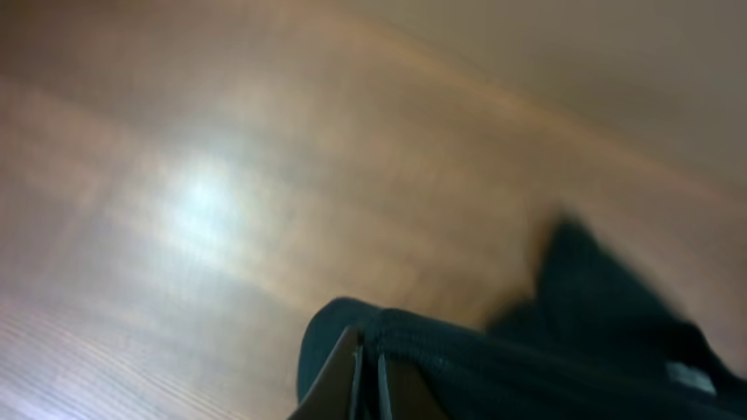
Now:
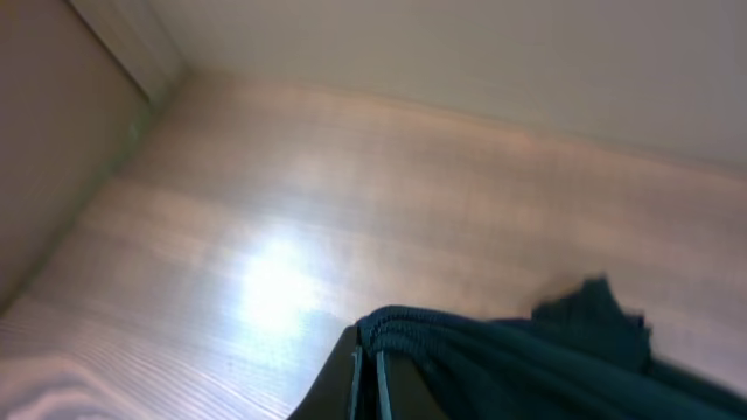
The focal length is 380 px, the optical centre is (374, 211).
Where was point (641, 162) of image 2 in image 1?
[630, 154]
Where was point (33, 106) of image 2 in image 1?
out of view
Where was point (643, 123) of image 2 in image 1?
[651, 114]
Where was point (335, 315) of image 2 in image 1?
[266, 290]
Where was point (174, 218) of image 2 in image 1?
[58, 136]
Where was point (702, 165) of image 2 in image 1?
[689, 168]
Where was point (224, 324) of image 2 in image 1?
[123, 287]
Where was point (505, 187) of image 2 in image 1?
[484, 159]
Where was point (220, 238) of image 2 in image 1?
[122, 173]
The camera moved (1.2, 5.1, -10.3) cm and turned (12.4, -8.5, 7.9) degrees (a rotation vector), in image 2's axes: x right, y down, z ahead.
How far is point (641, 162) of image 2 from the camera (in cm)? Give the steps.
In image 1: (630, 154)
Lens distortion: small
With the camera's turn undone = (630, 154) rotated by (-12.4, 8.5, -7.9) degrees = (709, 193)
Parallax in x = 709 − 641 = 68 px
Pixels from centre = 709 − 374 = 335 px
Depth = (focal length × move right − pixels from centre × move ahead) ÷ parallax = (380 × 1.2 − 335 × (-10.3)) ÷ 68 = (456 − (-3450.5)) ÷ 68 = 3906.5 ÷ 68 = 57.4 cm
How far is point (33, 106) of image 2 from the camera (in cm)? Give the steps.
In image 1: out of view, so can't triangulate
Depth ≈ 54.8 cm
